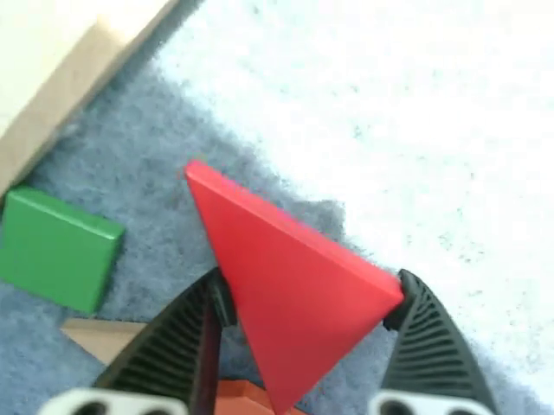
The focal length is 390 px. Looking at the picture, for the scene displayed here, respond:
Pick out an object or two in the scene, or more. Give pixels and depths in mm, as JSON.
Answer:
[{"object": "red triangle", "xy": [286, 259], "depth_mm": 108}]

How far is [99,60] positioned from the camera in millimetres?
102

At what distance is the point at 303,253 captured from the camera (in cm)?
10.6

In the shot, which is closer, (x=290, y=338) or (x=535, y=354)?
(x=290, y=338)

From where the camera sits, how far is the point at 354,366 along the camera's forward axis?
0.16m

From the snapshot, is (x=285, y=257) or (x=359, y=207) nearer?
(x=285, y=257)

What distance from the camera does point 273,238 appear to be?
106mm

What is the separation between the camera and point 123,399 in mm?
70

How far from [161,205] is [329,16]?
0.251ft

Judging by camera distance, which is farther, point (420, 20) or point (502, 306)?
point (502, 306)

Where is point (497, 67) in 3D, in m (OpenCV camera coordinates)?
(0.059, -0.040, 0.110)

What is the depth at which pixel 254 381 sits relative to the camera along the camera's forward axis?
161 millimetres

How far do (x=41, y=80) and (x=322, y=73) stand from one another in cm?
7.9

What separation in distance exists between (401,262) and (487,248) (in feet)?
0.10

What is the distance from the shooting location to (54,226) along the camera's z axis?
0.401 feet

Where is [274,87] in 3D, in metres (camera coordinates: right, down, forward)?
(-0.004, -0.035, 0.113)

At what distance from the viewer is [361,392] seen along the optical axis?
163 mm

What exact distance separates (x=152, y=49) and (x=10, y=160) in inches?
2.07
